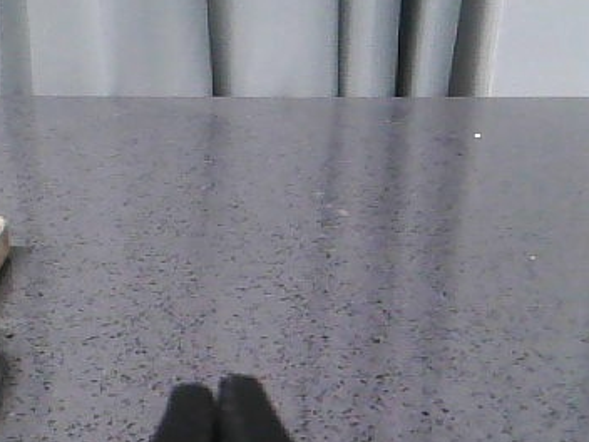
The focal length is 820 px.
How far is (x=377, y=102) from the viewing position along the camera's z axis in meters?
0.712

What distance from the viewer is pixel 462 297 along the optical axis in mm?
377

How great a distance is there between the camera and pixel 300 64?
720 mm

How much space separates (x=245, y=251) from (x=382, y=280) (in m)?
0.071

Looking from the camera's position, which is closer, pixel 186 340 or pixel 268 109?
pixel 186 340

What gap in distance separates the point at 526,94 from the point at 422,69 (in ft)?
0.310

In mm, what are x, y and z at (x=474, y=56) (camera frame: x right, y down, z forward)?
(159, -147, 748)

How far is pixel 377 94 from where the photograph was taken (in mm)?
737

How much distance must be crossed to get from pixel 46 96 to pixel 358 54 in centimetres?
27.5

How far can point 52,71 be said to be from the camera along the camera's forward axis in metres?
0.718

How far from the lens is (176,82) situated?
2.337ft

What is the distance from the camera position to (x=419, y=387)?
1.009 ft

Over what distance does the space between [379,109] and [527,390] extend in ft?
1.338

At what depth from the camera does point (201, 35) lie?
0.708 meters

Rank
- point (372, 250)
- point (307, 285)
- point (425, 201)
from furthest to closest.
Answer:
1. point (425, 201)
2. point (372, 250)
3. point (307, 285)

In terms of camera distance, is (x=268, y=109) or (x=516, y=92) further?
(x=516, y=92)

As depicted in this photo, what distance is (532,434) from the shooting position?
0.937 feet

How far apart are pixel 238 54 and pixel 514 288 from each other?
409mm

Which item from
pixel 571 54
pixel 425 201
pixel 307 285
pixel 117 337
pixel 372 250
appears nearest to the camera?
pixel 117 337

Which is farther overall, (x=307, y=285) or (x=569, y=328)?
(x=307, y=285)

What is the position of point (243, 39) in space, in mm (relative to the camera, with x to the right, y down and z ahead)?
(-45, -160, 718)

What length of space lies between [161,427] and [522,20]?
689 mm

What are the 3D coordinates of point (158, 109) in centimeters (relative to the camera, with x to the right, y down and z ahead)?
(-11.2, -9.2, 66.7)
